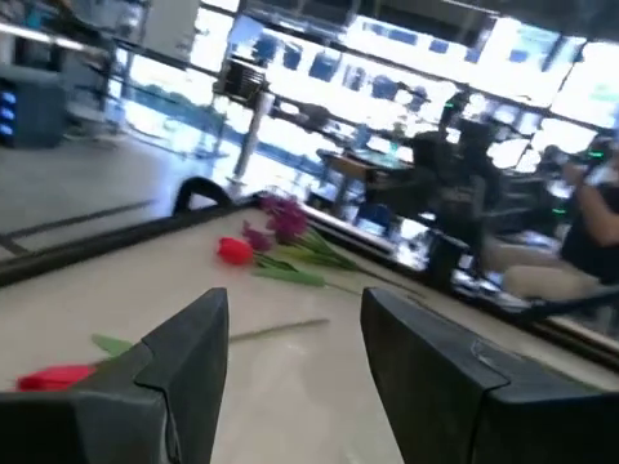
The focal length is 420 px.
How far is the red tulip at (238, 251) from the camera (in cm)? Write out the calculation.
Physical span ~ 4.6 cm
Edge pixels: (218, 251), (253, 251)
Apparent span = 253 - 218 = 35 px
Depth = focal length * physical span / apparent span = 420 * 4.6 / 35 = 55.2 cm
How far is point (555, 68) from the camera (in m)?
3.338
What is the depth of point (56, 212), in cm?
258.5
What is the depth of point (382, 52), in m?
3.681
